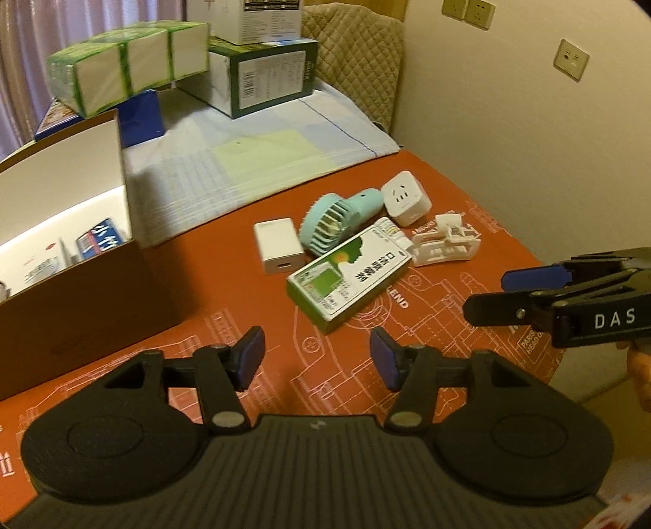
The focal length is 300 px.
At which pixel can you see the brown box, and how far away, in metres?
(73,301), 0.150 metres

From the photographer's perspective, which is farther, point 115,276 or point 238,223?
point 238,223

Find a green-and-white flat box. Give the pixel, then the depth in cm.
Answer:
(348, 274), 25.9 cm

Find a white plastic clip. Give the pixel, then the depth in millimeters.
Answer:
[446, 242], 293 millimeters

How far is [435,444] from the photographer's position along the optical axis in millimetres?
52

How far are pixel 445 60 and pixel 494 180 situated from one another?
384mm

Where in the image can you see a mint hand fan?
[340, 220]

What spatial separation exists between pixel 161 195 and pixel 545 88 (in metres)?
0.846

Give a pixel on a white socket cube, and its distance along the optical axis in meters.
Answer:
(406,198), 0.323 meters

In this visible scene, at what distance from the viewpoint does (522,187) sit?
697 millimetres

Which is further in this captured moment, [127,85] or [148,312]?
[127,85]

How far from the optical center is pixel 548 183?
621 mm

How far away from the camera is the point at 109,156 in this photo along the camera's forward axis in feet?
0.957

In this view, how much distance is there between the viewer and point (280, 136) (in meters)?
0.438

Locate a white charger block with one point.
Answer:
(279, 245)

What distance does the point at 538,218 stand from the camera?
2.264 ft

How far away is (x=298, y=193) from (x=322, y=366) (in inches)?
8.44

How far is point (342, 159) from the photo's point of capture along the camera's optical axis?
416mm

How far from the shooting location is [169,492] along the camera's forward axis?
0.037 meters

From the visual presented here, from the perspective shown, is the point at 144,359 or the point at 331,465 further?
the point at 144,359

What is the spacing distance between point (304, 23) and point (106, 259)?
67.7 cm

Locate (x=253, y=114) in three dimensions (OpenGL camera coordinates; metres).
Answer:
(-0.116, 0.256, -0.480)

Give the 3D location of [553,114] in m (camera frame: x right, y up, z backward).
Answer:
(0.579, 0.366, -0.521)
